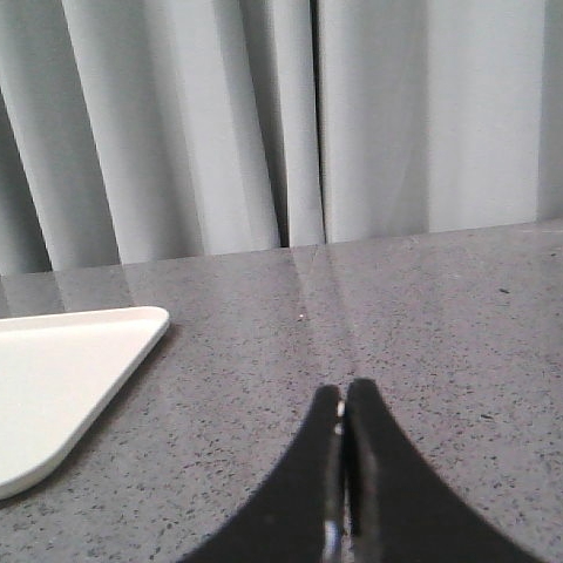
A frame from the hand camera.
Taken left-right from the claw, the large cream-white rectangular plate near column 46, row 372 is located 8.4 in left.
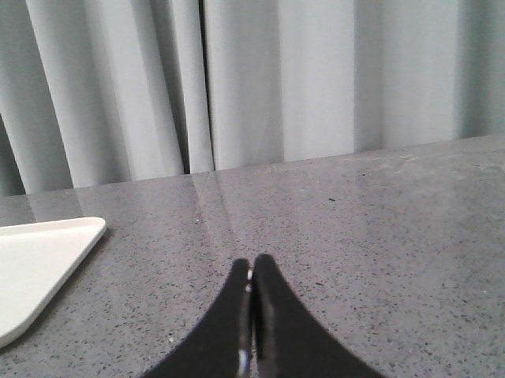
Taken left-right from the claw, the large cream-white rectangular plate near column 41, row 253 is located 9.0 in left.
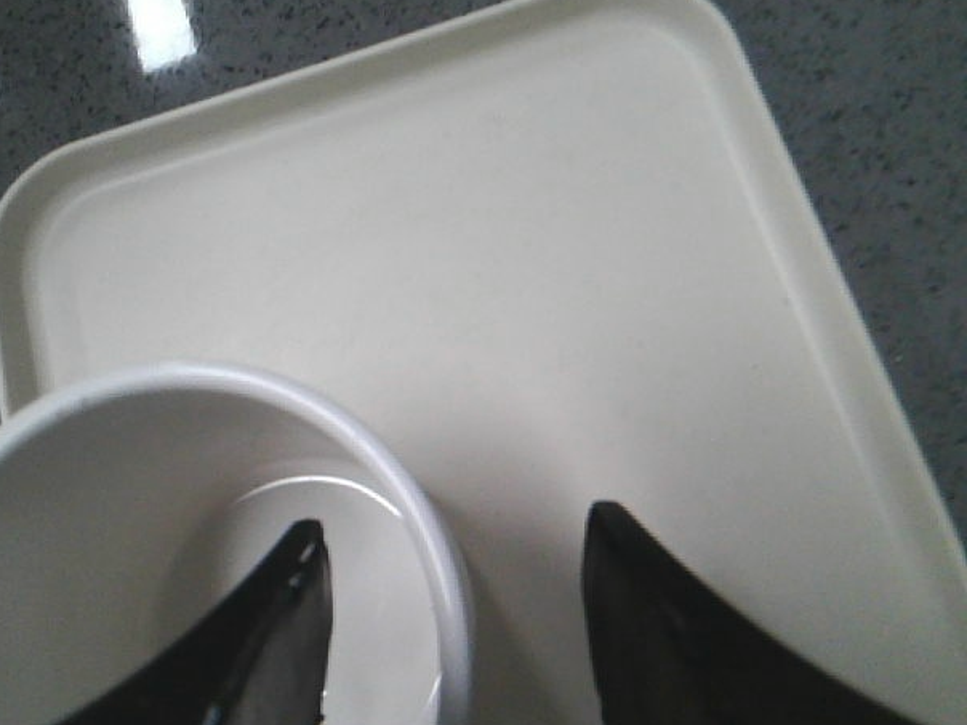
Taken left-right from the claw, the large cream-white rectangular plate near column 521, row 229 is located 0.7 in right.
